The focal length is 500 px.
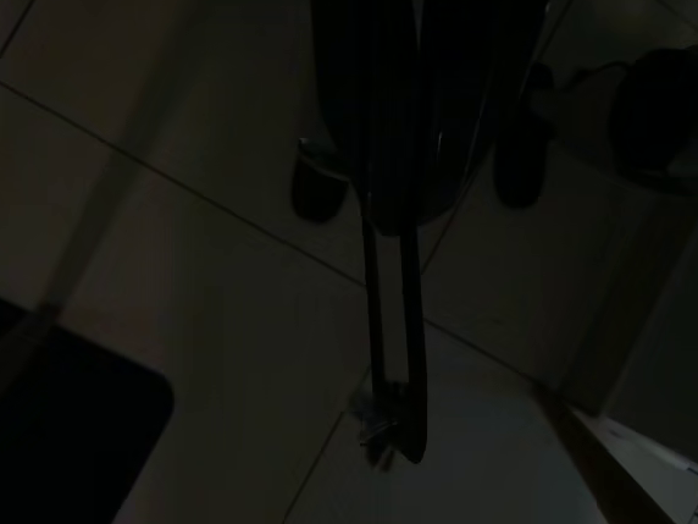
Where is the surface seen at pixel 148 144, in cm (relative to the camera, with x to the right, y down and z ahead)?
(-27.1, -15.8, 67.8)

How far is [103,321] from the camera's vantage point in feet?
2.245

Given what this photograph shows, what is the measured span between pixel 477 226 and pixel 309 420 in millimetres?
355

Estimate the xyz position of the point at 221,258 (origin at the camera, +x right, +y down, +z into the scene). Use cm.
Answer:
(-17.6, -0.5, 69.0)

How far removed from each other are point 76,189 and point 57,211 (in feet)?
0.126

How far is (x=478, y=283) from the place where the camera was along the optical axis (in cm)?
67.0

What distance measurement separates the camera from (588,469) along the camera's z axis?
52.0 cm

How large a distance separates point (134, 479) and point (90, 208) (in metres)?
0.379

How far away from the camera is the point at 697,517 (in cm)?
73.0

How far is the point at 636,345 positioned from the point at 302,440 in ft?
1.512

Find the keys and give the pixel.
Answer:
[372,419]

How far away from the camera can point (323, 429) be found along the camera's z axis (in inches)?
26.86

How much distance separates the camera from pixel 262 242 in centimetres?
69.3

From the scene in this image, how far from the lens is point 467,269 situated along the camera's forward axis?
2.199 ft

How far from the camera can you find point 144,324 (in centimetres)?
69.8
